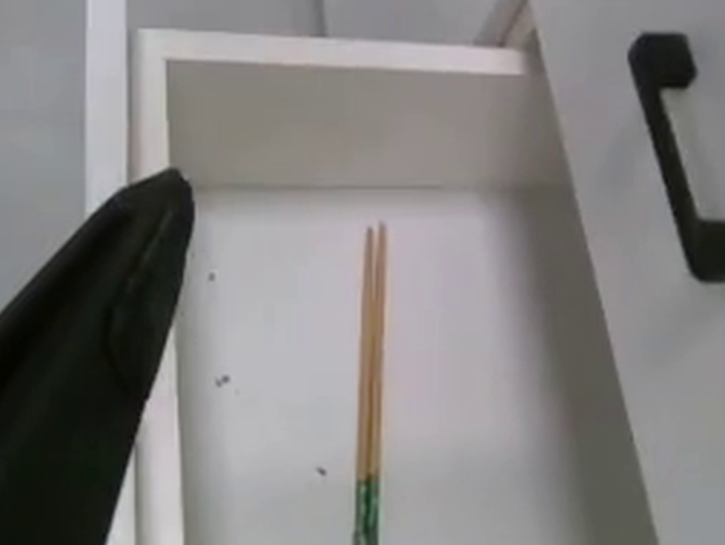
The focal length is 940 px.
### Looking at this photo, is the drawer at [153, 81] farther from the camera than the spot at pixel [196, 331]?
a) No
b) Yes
a

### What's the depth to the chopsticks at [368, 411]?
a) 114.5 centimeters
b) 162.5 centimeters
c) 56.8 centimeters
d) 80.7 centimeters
c

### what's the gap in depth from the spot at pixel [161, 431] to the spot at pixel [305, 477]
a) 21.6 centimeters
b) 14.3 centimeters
b

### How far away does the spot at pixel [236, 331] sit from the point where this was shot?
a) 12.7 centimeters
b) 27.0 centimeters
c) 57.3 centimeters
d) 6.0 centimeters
c

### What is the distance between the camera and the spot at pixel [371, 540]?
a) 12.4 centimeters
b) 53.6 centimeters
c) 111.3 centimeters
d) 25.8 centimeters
b

